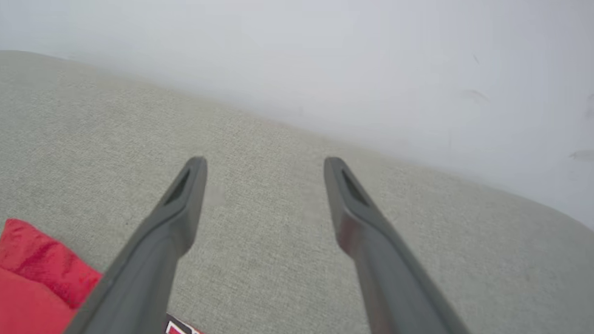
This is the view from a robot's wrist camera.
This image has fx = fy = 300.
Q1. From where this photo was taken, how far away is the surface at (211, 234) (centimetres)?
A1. 27.9 centimetres

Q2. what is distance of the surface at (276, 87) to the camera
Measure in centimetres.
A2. 58.3 centimetres

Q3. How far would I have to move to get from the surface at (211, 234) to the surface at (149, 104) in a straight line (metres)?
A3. 0.262 metres

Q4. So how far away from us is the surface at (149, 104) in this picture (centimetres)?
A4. 42.8 centimetres

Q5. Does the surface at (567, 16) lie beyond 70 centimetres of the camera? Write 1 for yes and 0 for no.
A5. 0

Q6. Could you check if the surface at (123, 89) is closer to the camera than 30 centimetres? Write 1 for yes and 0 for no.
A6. 0

